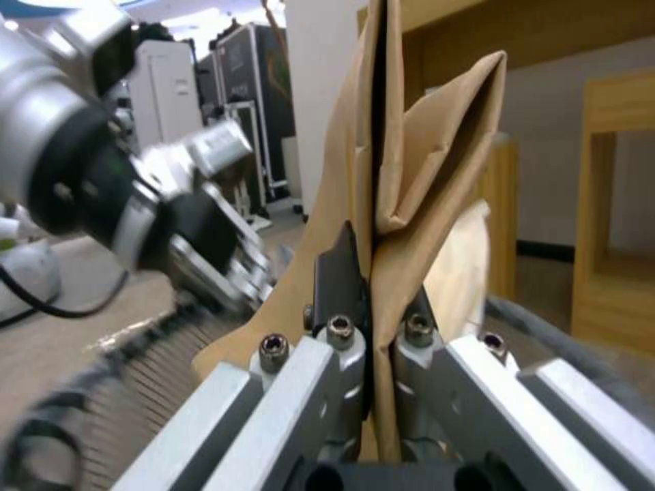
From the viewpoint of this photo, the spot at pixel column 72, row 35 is 0.24 meters away.
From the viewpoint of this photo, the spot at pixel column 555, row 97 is 1.23 meters away.
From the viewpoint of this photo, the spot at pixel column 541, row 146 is 1.30 meters away.
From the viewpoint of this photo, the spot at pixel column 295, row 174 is 2.86 meters away.
